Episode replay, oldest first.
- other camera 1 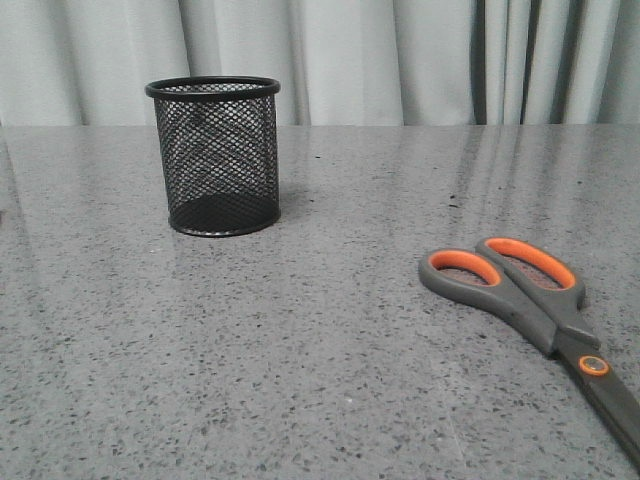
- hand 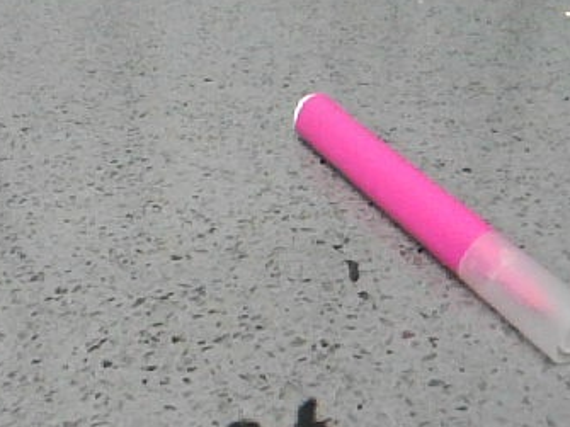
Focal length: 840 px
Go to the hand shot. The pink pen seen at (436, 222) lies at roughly twenty-two centimetres from the camera.
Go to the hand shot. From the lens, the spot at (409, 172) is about twenty-four centimetres away.
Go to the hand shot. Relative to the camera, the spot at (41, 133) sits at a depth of thirty centimetres.
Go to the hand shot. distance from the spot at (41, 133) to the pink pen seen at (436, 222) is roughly fifteen centimetres
